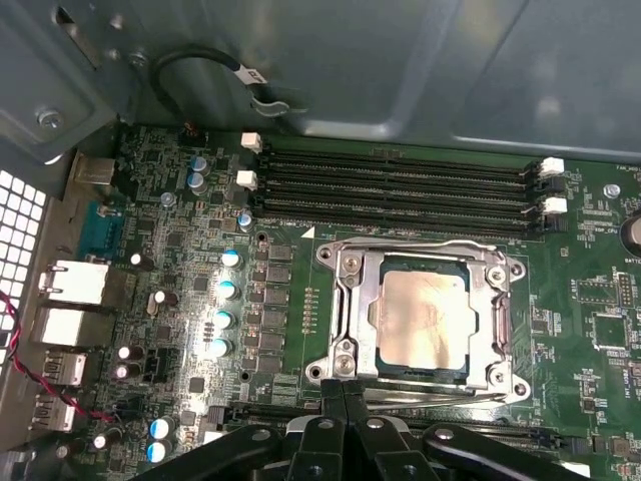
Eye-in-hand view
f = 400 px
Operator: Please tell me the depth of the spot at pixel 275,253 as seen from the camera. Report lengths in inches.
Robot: 7.4
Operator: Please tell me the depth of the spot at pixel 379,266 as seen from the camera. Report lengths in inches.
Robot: 7.4
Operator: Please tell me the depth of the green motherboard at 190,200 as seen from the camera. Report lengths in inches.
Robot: 7.9
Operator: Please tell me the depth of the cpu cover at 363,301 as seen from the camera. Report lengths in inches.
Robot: 7.2
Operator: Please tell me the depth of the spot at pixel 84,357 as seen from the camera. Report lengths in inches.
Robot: 6.6
